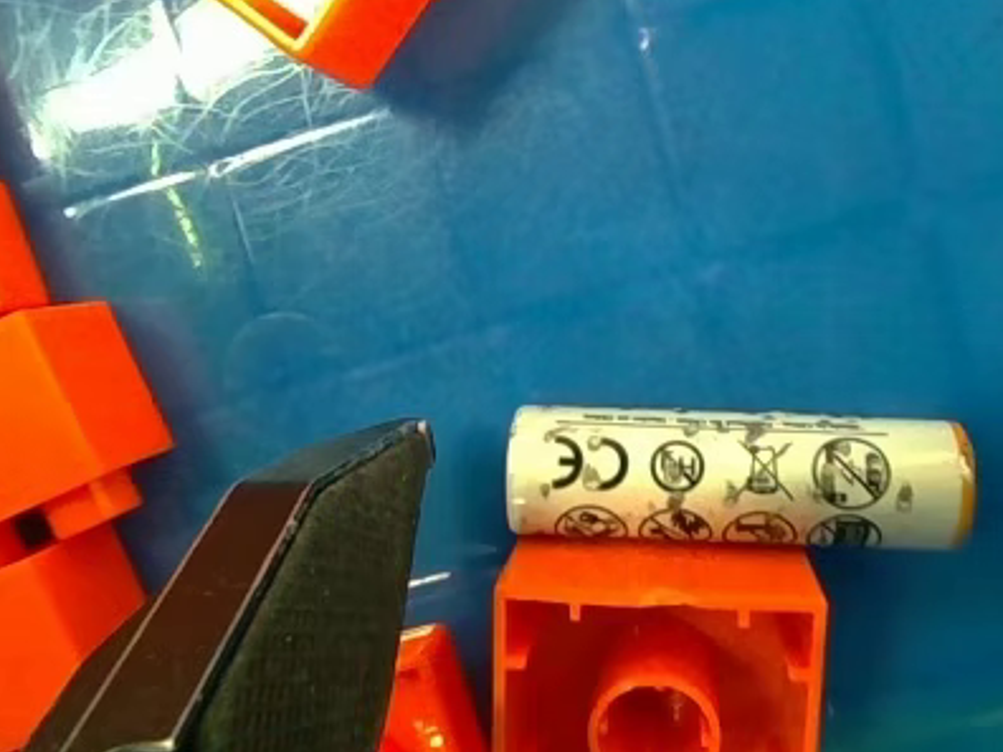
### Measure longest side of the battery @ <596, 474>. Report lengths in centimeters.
4.9 cm.

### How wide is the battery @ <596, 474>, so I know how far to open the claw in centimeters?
1.4 cm.

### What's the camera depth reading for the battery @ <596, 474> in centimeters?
10.5 cm.

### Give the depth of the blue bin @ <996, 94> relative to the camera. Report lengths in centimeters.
11.0 cm.

